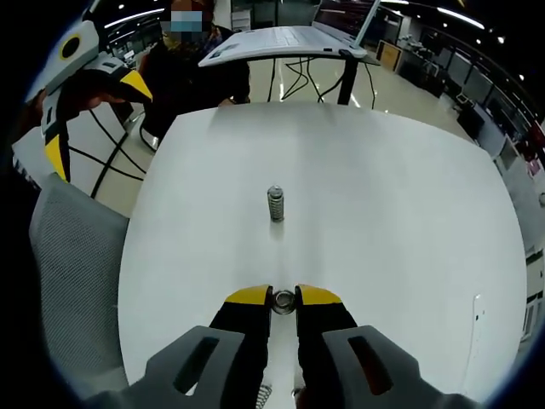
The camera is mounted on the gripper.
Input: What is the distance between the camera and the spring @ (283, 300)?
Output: 11.9 centimetres
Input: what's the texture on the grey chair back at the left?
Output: It has a fine mesh texture.
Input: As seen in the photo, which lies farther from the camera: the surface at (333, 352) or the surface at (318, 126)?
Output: the surface at (318, 126)
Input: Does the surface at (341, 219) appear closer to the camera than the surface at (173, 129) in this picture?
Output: yes
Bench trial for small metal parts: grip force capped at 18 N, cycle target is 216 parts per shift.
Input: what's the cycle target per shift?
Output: 216 parts
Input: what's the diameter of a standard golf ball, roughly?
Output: About 43 mm
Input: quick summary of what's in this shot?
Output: A gripper is over a white table with a small ribbed metal part standing on it, and a laptop and office area are in the background.
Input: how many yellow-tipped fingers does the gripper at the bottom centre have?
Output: It has two yellow-tipped fingers.
